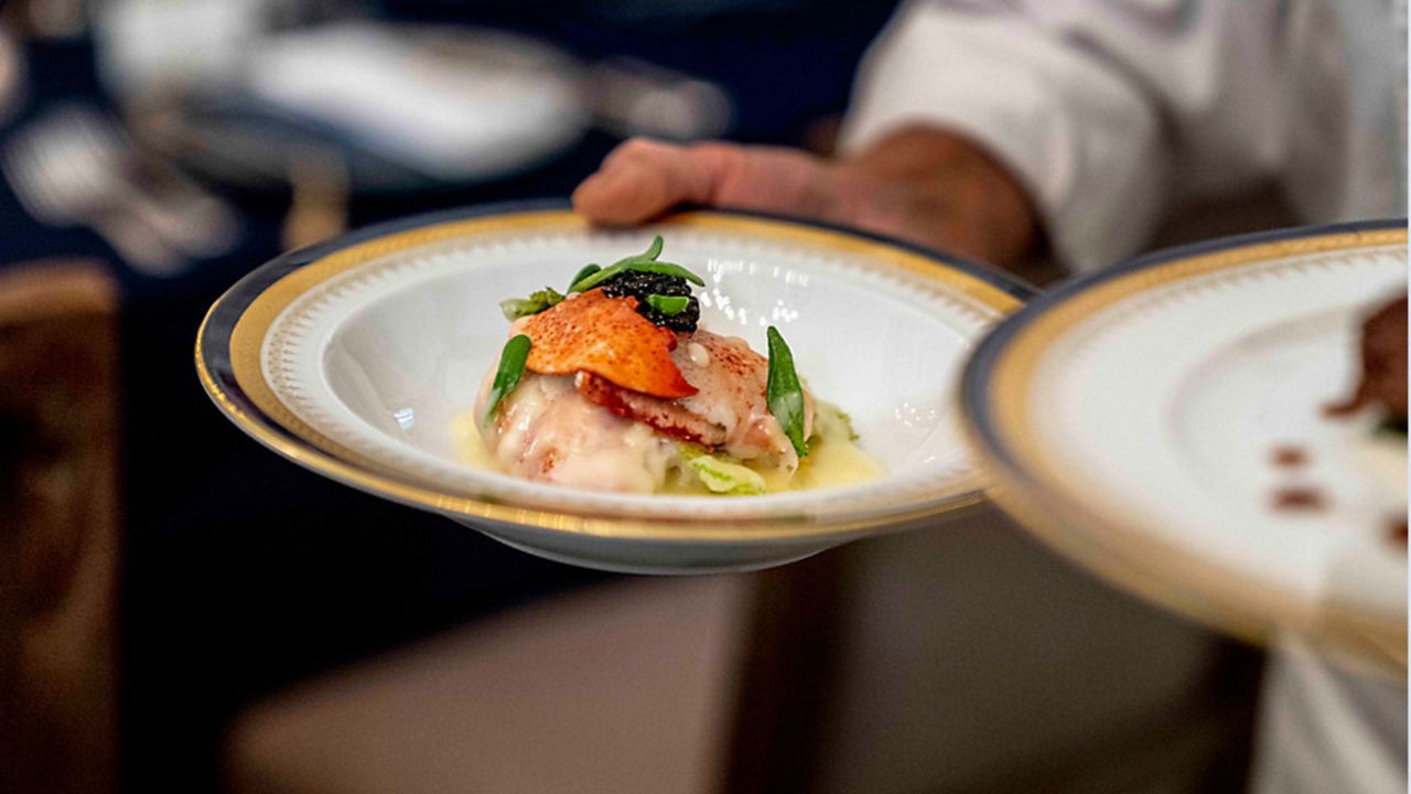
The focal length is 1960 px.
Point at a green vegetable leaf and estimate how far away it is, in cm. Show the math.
Location: (635, 265)
Opposite edges: (573, 280), (703, 279)
Size in the image = sqrt((703 - 573)^2 + (280 - 279)^2) = 130 px
Actual size ≈ 3.6 cm
Depth = focal length * actual size / size in the image = 1960 * 3.6 / 130 = 54.3 cm
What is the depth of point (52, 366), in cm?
63.5
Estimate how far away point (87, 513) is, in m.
0.67
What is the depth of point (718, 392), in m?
0.53
